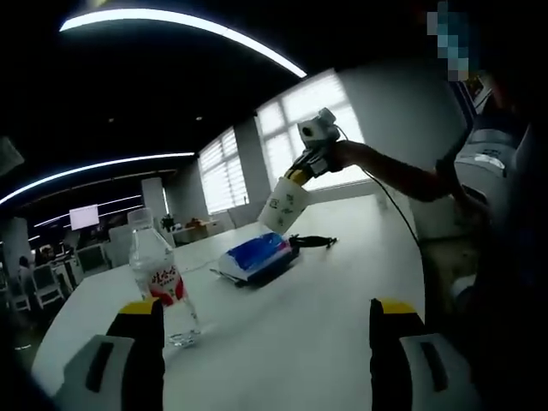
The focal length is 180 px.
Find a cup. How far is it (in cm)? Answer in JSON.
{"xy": [286, 205], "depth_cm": 29.0}
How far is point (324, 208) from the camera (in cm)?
141.9
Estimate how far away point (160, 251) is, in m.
0.171
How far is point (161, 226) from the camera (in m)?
3.367
